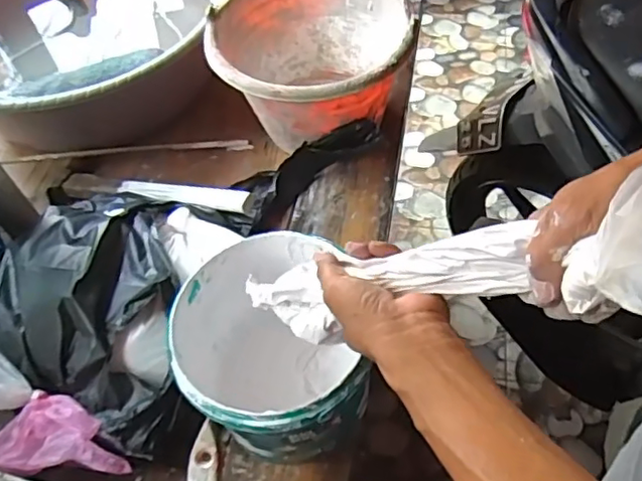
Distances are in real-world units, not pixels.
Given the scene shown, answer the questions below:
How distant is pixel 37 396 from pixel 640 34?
31.85 inches

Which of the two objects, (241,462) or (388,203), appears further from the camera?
(388,203)

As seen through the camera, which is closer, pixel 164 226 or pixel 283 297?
pixel 283 297

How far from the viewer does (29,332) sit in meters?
0.601

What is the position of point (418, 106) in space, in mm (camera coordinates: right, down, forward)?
(322, -439, 1914)

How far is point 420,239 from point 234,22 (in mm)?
970

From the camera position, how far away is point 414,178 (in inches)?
68.38

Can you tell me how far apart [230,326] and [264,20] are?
41.8cm

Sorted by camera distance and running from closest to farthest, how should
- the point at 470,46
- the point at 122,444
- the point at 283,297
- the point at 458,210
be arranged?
the point at 283,297
the point at 122,444
the point at 458,210
the point at 470,46

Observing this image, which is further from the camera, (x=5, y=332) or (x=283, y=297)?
(x=5, y=332)

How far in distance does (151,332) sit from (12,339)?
0.439 feet

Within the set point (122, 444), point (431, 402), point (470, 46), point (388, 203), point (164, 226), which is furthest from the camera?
point (470, 46)

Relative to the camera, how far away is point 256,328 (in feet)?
2.027

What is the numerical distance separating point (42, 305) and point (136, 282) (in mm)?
84

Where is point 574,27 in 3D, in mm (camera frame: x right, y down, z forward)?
(338, -283, 754)

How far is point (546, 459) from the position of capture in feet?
1.004

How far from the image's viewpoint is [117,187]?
76.3 centimetres

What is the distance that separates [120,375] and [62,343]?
6.3 cm

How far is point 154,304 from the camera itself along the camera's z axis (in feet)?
1.937

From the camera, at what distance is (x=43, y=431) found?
56.6 cm

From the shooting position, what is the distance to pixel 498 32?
2.094 metres

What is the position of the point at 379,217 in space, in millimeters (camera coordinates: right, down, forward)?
(74, -29, 740)

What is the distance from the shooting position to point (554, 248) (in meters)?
0.317
